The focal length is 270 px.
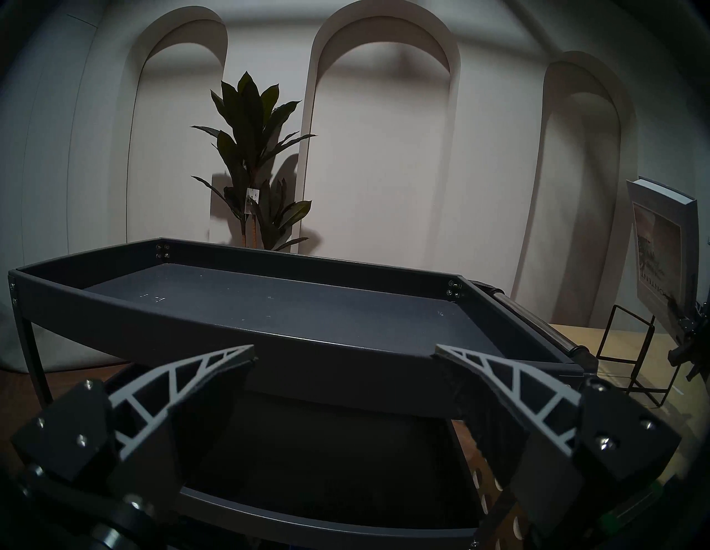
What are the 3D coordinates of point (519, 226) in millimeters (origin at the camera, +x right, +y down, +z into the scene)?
(941, -259, 1421)

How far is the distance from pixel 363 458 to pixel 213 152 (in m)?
1.83

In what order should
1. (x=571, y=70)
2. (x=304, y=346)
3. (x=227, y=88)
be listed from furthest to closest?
(x=571, y=70) > (x=227, y=88) > (x=304, y=346)

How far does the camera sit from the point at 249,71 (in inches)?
52.11

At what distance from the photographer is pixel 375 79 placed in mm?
1475

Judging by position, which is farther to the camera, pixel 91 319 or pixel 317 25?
pixel 317 25

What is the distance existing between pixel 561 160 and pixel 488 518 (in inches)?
78.10

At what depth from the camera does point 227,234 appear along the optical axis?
1.54 m

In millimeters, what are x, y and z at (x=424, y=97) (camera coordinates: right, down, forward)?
(436, -1035, 1480)

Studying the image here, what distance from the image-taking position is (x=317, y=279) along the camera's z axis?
55.5cm

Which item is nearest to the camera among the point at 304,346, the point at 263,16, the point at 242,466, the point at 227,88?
the point at 304,346

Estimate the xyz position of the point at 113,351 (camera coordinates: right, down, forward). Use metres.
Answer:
(-0.240, 0.080, 0.237)

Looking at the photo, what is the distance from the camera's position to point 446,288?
54.2 cm

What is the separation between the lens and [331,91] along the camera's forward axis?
4.936ft

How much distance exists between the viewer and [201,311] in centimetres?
36.4

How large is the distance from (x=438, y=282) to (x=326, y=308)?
0.24m

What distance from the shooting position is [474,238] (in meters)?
1.45

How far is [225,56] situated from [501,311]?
6.817ft

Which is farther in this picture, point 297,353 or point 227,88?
point 227,88

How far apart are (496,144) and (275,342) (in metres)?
1.59

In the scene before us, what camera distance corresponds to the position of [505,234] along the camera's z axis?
4.706ft

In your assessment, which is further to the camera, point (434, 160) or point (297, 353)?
point (434, 160)

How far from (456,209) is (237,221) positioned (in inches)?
48.22
